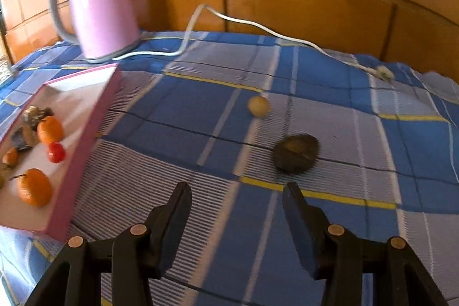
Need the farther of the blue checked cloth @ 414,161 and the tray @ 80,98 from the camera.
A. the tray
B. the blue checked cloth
A

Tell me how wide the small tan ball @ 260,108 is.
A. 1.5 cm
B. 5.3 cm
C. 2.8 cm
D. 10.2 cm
C

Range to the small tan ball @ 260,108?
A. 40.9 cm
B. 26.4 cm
B

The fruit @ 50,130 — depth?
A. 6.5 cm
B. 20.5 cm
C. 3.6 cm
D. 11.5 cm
B

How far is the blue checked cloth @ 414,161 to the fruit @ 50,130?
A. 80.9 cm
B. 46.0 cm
B

